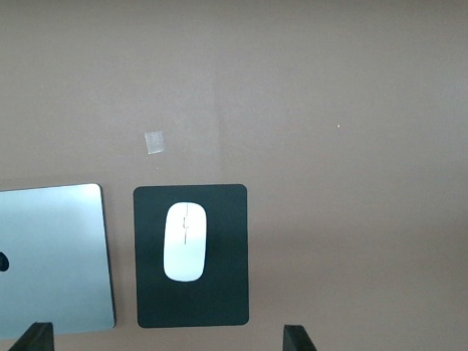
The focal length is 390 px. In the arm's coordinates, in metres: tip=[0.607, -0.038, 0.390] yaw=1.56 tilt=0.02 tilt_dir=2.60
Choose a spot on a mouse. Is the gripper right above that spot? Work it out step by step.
Mouse: pixel (185, 229)
Spot straight below the gripper: (184, 211)
Gap right in the picture ≈ 0.000 m
Gap up in the picture ≈ -0.025 m
Picture right, in the arm's axes = (cos(yaw), sin(yaw)) = (cos(1.56), sin(1.56)) = (0.011, 1.000)
Picture up, in the arm's axes = (-sin(yaw), cos(yaw)) = (-1.000, 0.011)
Move = gap right · picture right + gap up · picture up = 0.000 · (0.011, 1.000) + (-0.025) · (-1.000, 0.011) = (0.025, 0.000) m
Goal = tip + move = (0.607, -0.038) + (0.025, 0.000) = (0.632, -0.038) m
Length of the move = √(0.025² + 0.000²) = 0.025 m
Lined up (within 0.02 m)? 0.025 ≥ 0.02, so no
